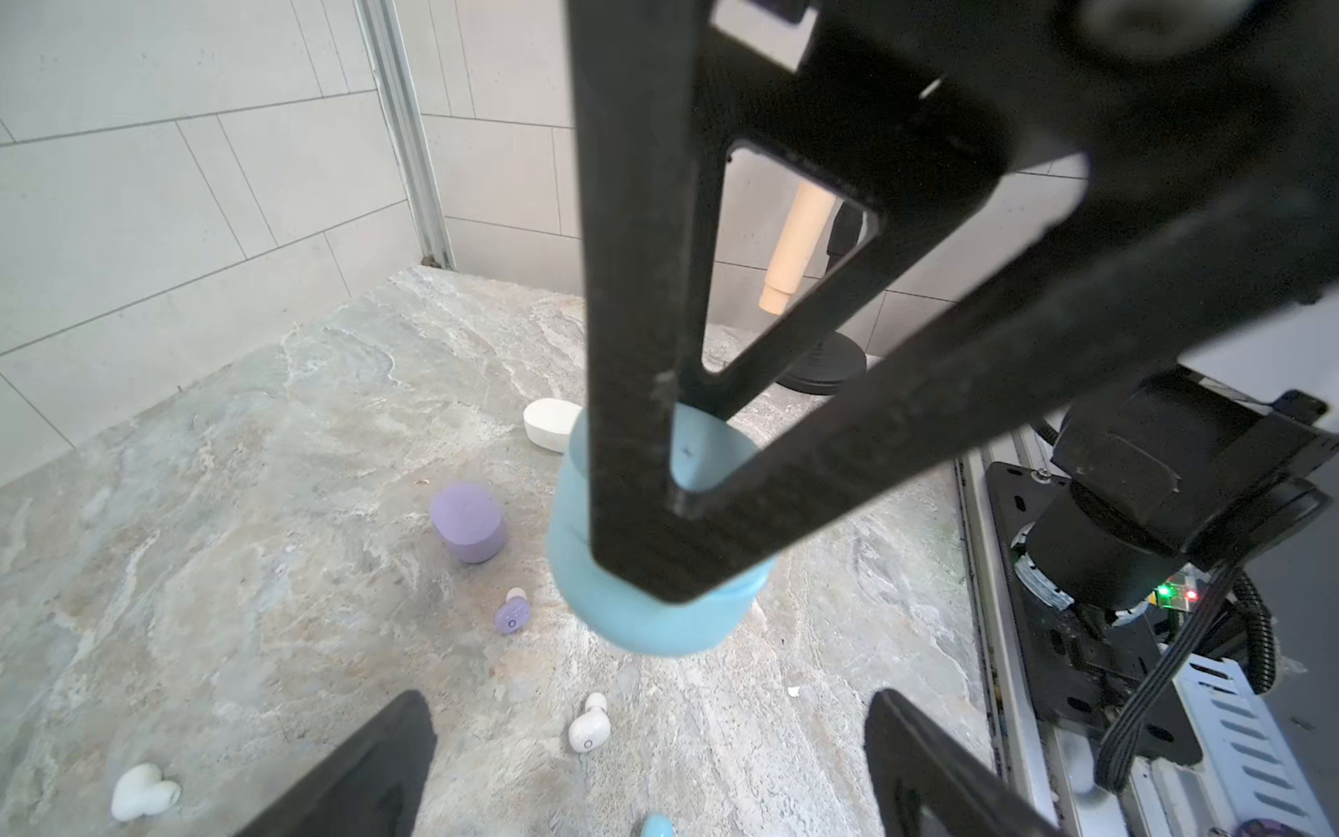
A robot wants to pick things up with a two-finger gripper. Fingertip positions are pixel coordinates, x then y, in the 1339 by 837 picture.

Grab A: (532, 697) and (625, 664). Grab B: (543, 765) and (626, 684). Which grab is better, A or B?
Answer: B

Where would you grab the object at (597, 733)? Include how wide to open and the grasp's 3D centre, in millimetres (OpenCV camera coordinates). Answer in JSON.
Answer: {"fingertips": [[549, 739], [627, 715]], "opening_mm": 42, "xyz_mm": [-30, 140, 248]}

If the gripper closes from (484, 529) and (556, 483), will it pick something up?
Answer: No

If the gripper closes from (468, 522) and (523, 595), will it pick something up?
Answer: No

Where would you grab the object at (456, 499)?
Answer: [[430, 558], [510, 506]]

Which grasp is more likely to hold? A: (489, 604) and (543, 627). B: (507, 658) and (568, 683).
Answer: A

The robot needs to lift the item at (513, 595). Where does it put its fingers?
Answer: [[489, 604], [543, 626]]

